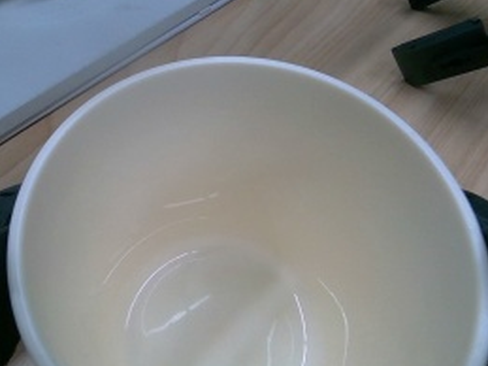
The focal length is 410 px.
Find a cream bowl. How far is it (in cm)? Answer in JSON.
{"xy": [249, 263], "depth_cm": 12.3}
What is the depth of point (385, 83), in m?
0.222
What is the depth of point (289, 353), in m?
0.106
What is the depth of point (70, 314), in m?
0.085
